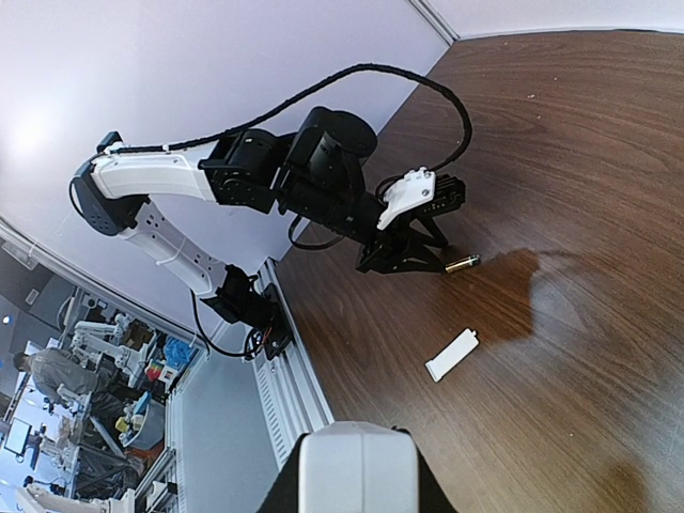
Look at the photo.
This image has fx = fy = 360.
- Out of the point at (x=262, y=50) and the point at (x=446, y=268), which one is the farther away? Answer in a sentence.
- The point at (x=262, y=50) is further away.
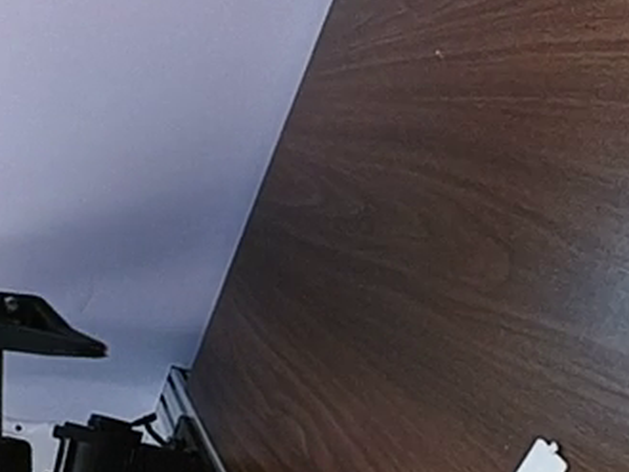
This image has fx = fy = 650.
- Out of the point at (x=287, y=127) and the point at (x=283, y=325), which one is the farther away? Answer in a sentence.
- The point at (x=287, y=127) is further away.
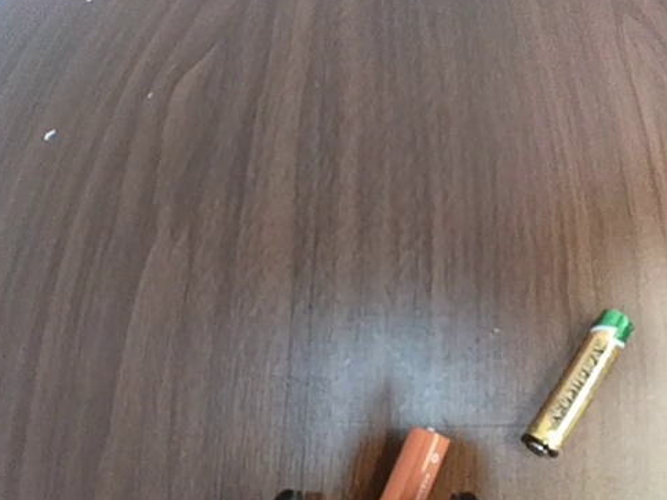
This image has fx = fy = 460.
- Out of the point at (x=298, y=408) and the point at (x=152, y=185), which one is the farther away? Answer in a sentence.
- The point at (x=152, y=185) is further away.
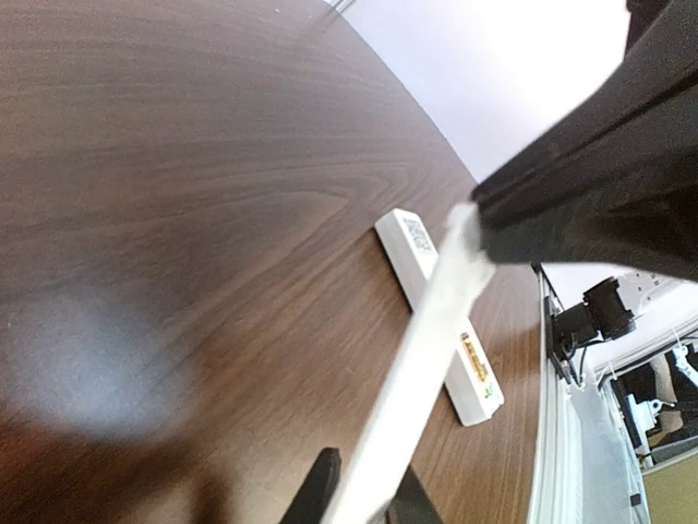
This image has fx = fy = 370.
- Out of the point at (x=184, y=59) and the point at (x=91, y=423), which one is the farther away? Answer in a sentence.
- The point at (x=184, y=59) is further away.
